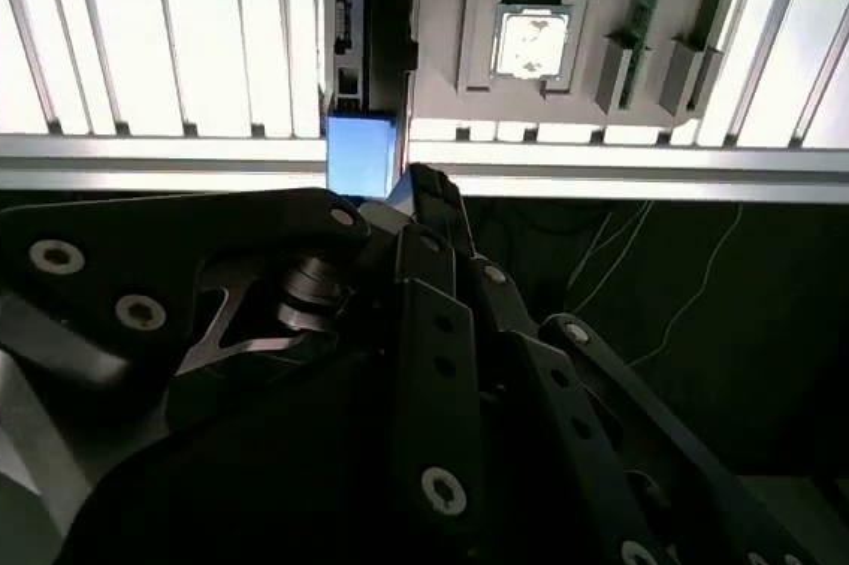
How wide do my fingers need to spread to hold the square silver processor chip?
(A) 61 millimetres (B) 36 millimetres
B

Tell me the distance from the viewpoint to the square silver processor chip.
(A) 294 millimetres (B) 172 millimetres
A

